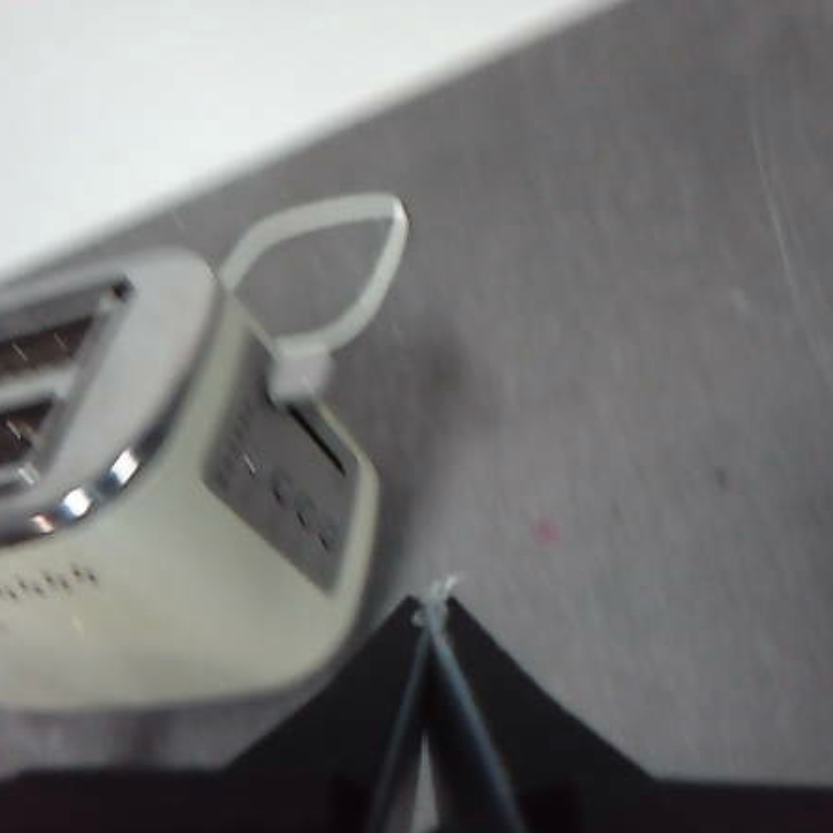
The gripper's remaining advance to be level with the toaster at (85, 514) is 156 millimeters.
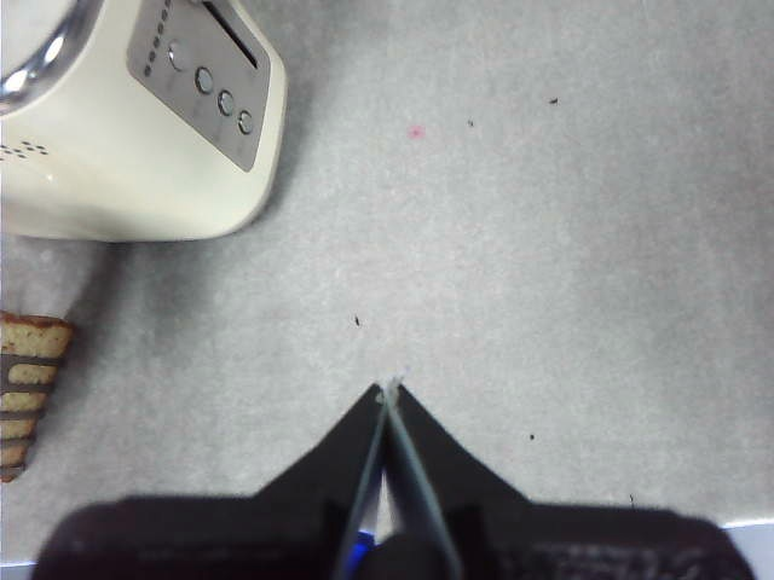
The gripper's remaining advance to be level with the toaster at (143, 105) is 151 millimeters.
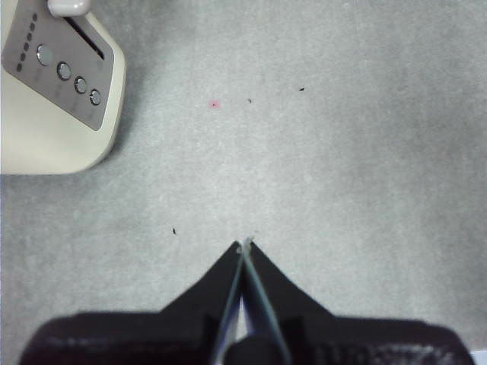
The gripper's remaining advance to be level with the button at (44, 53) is 139 millimeters.
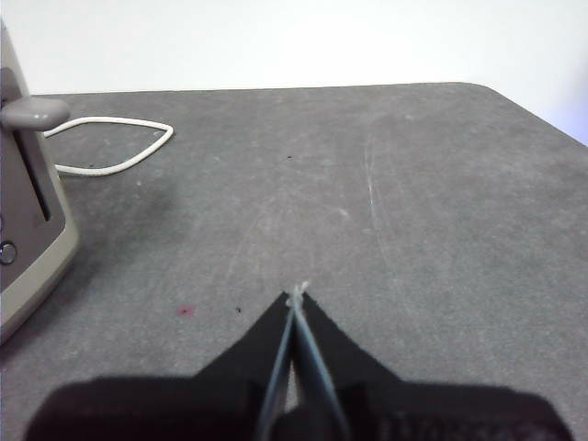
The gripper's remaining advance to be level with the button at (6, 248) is 102 millimeters.
